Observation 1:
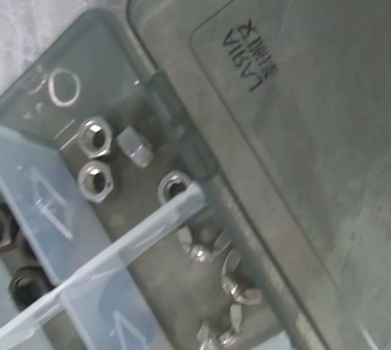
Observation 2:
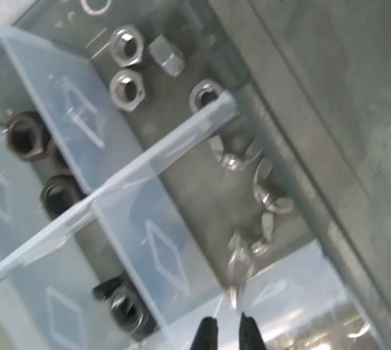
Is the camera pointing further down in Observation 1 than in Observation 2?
No

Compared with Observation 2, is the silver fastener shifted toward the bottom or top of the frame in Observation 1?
Bottom

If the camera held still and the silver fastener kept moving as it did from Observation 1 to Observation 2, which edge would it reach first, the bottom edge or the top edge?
The top edge

